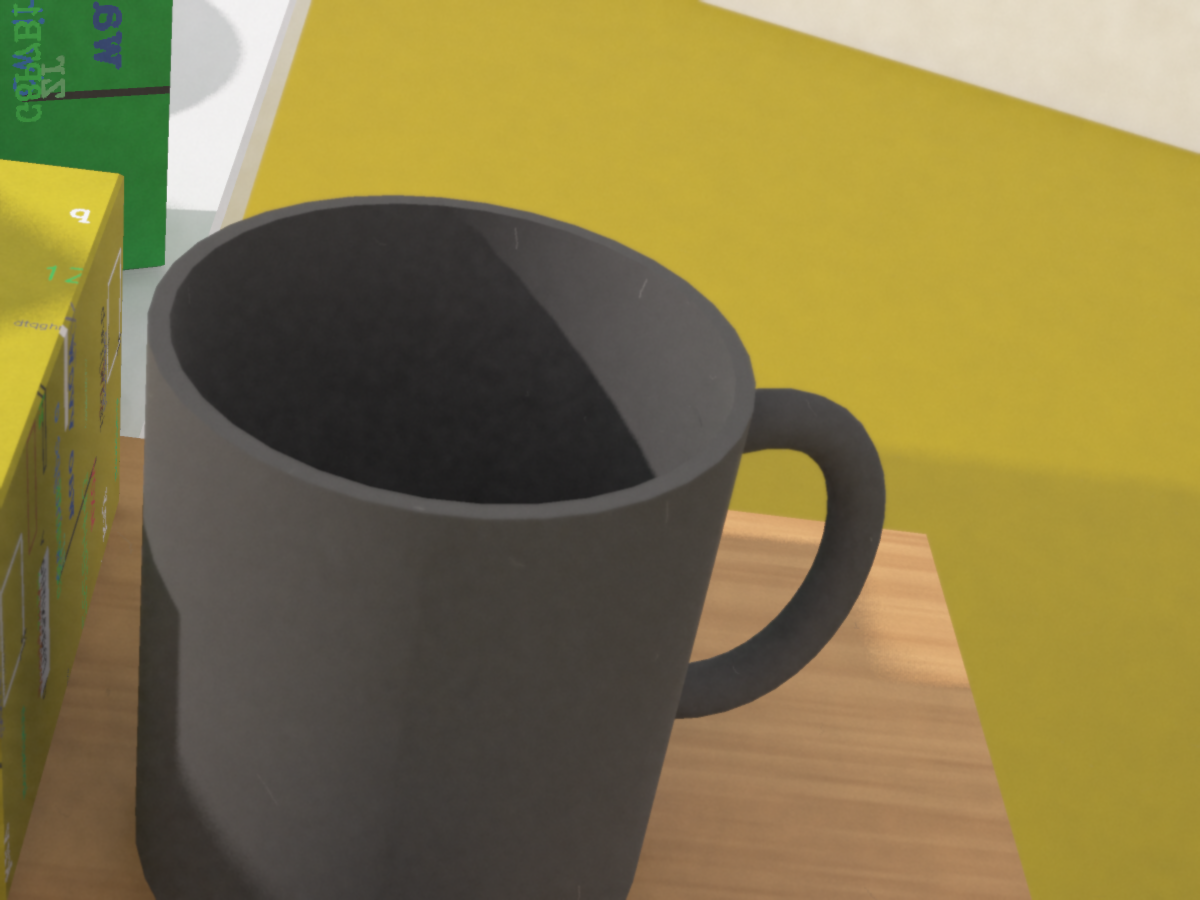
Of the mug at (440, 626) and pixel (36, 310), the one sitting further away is pixel (36, 310).
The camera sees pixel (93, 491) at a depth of 33.0 cm.
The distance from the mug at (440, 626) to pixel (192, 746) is 5.2 cm.
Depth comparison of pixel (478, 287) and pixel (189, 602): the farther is pixel (478, 287).
